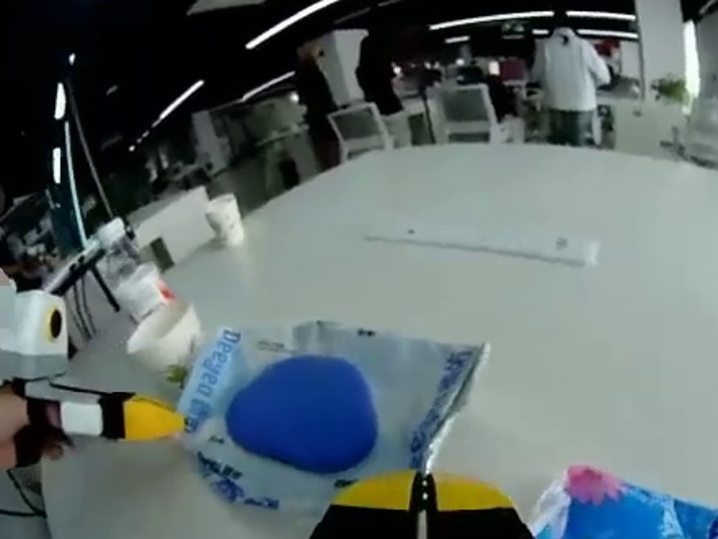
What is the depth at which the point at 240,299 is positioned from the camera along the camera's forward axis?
0.443 meters

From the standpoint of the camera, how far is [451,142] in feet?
8.256

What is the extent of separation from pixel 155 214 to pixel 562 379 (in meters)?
2.092

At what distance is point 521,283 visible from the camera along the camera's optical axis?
1.001 ft

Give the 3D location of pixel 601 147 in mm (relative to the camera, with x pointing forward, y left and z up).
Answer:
(2157, -1860, 1069)

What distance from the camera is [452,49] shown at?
2921 millimetres

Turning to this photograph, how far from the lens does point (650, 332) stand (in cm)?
20.2

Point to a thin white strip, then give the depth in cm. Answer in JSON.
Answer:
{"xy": [490, 244], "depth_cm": 38.5}

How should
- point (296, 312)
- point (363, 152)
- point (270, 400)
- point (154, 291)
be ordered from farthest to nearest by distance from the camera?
point (363, 152) → point (296, 312) → point (154, 291) → point (270, 400)

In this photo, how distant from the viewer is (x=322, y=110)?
3054mm

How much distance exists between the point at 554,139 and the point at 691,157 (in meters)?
1.192

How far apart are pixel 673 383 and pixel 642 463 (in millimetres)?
75

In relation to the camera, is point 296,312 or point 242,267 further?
point 242,267

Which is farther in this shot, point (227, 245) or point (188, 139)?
point (188, 139)

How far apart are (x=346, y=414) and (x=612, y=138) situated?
2963mm

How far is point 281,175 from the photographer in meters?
4.673

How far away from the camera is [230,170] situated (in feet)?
15.769

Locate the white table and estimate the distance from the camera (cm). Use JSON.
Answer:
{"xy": [661, 330], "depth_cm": 19.8}

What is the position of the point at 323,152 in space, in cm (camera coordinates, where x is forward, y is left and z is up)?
(325.6, 36.8, 114.5)
